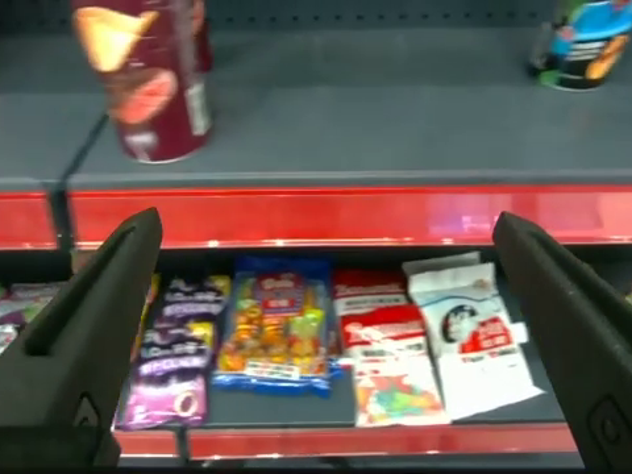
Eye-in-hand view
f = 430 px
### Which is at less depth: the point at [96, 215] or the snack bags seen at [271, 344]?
point at [96, 215]

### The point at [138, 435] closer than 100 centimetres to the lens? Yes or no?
Yes

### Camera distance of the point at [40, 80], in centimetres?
39.9

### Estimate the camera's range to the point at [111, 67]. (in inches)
10.0

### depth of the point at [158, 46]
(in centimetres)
25.0

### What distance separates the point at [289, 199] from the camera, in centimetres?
27.8

